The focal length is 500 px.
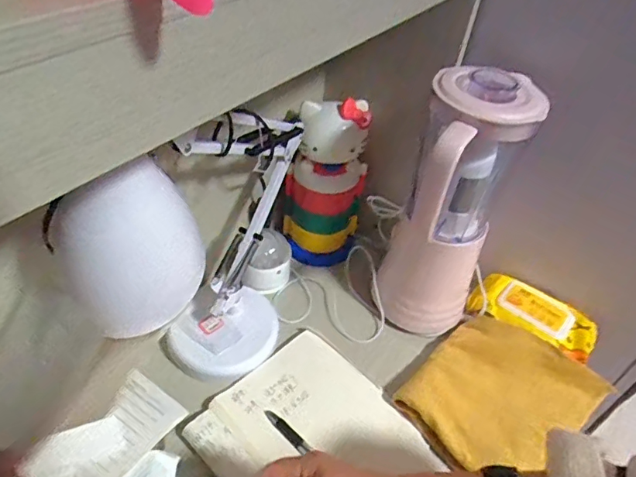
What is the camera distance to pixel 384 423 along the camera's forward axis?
60.1 cm

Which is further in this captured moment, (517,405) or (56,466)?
(517,405)

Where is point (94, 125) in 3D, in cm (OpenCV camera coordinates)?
(-10.0, -5.0, 22.2)

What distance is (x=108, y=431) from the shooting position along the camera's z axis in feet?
1.51

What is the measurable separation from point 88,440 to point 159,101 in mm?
345

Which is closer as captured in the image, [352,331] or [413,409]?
[413,409]

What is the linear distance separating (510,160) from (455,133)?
23.0 cm

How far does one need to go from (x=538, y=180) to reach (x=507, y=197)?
4.8 cm

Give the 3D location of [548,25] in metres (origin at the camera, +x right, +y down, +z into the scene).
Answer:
(0.240, -0.222, 0.518)

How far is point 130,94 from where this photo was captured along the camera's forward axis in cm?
23.3

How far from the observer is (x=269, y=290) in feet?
2.38

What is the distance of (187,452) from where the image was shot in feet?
1.82

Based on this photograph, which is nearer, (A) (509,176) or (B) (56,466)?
(B) (56,466)

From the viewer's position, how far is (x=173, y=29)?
232mm

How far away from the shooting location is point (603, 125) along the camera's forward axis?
0.64 m

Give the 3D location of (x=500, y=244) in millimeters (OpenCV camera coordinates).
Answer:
(291, 9, 796)

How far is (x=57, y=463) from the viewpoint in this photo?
0.43m

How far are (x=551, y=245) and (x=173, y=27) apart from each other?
27.14 inches

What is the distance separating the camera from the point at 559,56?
550 millimetres

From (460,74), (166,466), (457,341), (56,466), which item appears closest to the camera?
(56,466)

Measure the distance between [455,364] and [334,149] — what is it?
328mm

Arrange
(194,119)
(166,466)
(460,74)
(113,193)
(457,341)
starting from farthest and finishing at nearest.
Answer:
1. (457,341)
2. (460,74)
3. (166,466)
4. (113,193)
5. (194,119)

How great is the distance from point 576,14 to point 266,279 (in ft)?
1.60
